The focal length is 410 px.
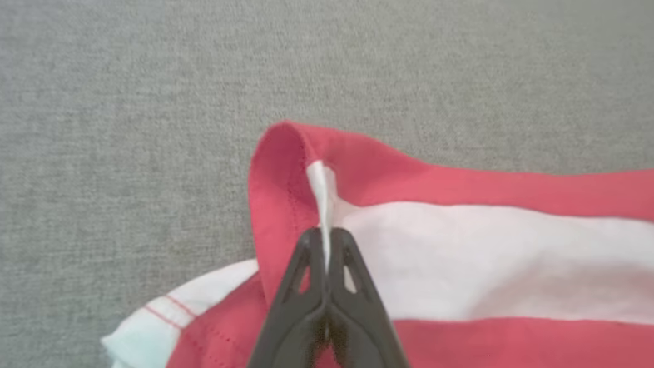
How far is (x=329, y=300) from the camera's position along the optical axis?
8.0cm

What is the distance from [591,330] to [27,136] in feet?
0.60

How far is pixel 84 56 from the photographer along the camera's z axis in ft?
0.52

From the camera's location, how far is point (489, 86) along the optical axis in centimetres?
18.5

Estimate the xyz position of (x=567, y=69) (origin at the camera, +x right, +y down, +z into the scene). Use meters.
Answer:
(0.120, -0.057, 0.204)

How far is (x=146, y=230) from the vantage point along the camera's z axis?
0.406ft

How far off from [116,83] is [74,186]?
0.149 ft

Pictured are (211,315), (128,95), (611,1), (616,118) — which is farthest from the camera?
(611,1)

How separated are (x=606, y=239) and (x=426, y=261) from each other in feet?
0.18

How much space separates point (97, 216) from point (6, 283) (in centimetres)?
3.0

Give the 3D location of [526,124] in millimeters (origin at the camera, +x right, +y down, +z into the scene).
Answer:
(86, -25, 176)

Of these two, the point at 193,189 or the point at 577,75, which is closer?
the point at 193,189

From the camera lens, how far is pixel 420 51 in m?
0.19

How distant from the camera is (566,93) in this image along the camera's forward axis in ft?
0.63

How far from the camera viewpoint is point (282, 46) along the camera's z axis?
0.18m

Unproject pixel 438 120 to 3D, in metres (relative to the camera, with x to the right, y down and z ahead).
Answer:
(0.045, -0.026, 0.168)

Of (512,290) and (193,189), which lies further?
(193,189)

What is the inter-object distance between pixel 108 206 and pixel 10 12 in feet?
0.35

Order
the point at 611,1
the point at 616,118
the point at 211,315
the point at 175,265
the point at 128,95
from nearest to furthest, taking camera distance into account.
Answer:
the point at 211,315
the point at 175,265
the point at 128,95
the point at 616,118
the point at 611,1

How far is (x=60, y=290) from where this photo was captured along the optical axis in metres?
0.11

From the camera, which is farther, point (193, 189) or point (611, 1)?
point (611, 1)

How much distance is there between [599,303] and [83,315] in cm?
14.4

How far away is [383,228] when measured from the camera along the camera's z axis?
11.6cm
